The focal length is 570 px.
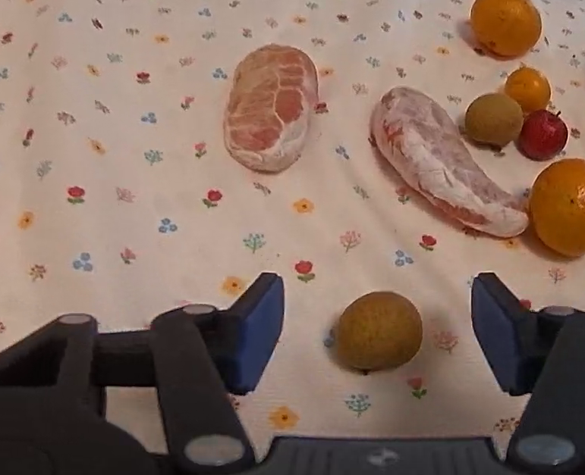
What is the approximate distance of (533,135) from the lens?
0.251 meters

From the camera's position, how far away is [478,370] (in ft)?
0.604

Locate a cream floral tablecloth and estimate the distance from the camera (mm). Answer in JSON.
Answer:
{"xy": [83, 70], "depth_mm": 240}

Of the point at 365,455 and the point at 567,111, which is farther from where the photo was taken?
the point at 567,111

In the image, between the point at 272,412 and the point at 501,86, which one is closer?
the point at 272,412

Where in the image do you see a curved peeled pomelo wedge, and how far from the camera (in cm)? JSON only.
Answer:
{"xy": [448, 161], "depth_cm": 22.1}

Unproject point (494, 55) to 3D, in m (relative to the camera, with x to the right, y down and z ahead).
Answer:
(0.121, -0.109, 0.313)

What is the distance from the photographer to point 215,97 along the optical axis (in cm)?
25.2

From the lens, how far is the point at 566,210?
205mm

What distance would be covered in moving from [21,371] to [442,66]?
0.275 m

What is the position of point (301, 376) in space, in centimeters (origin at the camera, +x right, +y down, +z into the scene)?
(0.2, 4.5, 18.0)

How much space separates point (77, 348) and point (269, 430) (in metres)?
0.092

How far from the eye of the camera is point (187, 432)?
6.9cm

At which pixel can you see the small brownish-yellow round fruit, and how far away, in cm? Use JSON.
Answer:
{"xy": [379, 332], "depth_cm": 17.3}

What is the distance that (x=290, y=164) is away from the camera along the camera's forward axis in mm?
235

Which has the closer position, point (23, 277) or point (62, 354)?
point (62, 354)

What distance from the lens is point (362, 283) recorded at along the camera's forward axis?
0.204m

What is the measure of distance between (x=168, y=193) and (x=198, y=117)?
0.044 metres

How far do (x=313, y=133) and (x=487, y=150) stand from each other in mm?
85

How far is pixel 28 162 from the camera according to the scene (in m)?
0.210
